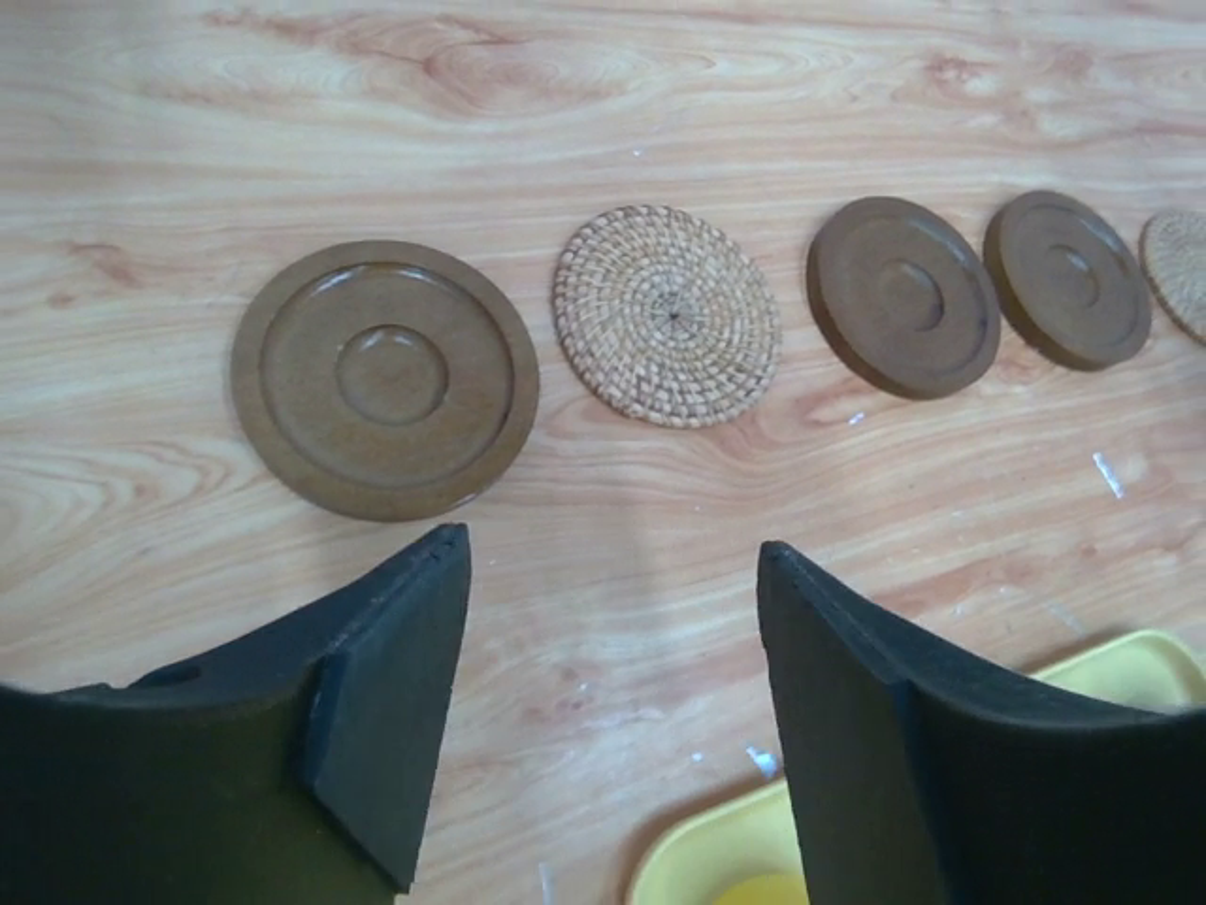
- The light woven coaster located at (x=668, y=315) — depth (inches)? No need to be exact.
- 13 inches
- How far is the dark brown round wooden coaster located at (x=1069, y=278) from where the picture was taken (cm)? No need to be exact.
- 41 centimeters
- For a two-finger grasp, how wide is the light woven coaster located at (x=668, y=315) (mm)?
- 106 millimeters
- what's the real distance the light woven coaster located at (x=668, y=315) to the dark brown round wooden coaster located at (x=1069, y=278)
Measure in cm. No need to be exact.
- 25 centimeters
